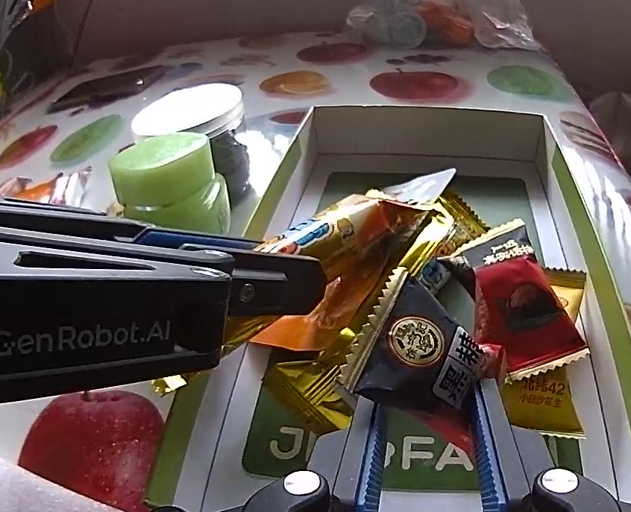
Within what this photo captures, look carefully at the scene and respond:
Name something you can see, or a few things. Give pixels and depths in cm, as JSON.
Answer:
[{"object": "box", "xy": [569, 215], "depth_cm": 19.6}, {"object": "gold bar", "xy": [353, 245], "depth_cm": 17.0}, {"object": "small black snack packet", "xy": [420, 357], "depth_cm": 10.8}]

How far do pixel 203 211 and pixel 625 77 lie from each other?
25.51 inches

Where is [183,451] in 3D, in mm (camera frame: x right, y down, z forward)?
(-46, 62, 137)

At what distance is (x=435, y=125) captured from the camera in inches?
10.61

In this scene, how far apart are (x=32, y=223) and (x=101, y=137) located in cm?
33.6

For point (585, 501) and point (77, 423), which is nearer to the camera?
point (585, 501)

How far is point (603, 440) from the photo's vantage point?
0.421 ft

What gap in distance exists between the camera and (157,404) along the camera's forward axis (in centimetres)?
17.9

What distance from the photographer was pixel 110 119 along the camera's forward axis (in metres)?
0.442

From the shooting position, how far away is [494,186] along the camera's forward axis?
0.826 feet

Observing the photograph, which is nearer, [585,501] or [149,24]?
[585,501]

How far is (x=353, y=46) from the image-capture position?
522mm

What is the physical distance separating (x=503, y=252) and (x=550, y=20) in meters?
0.564

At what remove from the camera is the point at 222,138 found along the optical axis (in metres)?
0.249

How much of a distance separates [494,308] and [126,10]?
778 mm

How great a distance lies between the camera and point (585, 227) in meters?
0.173

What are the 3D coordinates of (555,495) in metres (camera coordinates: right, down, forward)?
(0.040, 0.042, 0.064)

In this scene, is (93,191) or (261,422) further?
(93,191)
